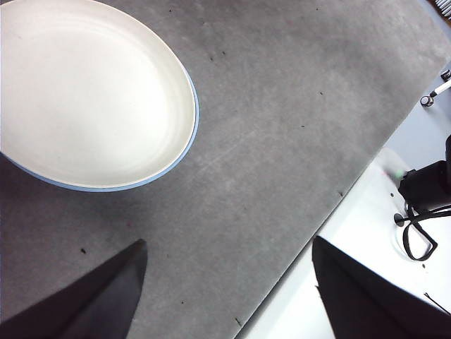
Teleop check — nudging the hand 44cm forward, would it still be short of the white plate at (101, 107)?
No
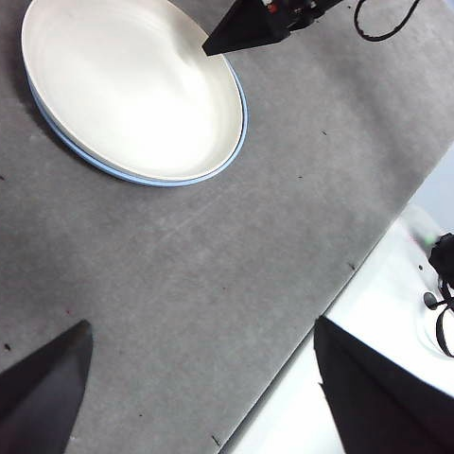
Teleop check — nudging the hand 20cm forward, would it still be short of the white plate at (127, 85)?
Yes
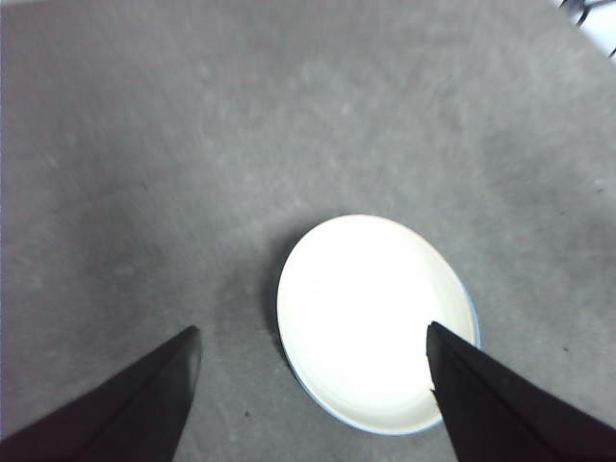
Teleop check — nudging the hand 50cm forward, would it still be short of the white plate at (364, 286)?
No
